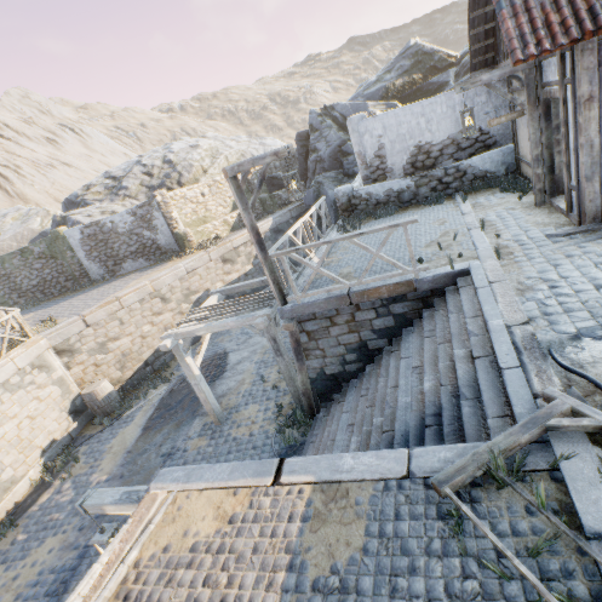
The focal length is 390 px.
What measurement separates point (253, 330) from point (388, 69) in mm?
24089

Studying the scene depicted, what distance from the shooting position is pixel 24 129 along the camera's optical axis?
74.5 metres

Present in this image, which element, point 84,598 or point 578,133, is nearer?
point 84,598

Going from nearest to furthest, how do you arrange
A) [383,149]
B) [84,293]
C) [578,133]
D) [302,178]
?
1. [578,133]
2. [383,149]
3. [84,293]
4. [302,178]

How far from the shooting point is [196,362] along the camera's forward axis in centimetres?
1092

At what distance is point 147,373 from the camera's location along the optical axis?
16.4 m

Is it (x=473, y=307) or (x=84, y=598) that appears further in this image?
(x=473, y=307)

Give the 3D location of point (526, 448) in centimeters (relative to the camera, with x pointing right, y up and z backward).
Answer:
(198, -130, -319)

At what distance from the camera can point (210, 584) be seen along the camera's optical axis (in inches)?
124

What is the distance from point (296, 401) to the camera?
10113mm

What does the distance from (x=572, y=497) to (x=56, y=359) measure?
15743mm

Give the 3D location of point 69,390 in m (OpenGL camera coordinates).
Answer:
(-8.25, -3.26, -14.33)

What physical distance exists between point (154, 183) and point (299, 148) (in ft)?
34.5

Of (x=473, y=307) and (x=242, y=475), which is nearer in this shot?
(x=242, y=475)

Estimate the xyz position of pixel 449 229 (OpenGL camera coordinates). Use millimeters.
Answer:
(3702, 1746, -9479)

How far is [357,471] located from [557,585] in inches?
69.8

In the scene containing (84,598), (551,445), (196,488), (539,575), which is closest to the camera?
(539,575)

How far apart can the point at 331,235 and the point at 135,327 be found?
898 cm

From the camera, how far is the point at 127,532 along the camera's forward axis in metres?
4.02

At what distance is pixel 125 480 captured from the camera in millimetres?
10441

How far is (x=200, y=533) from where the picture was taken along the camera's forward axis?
3.69 m

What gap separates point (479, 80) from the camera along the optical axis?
8063 millimetres

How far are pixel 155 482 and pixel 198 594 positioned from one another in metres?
1.75
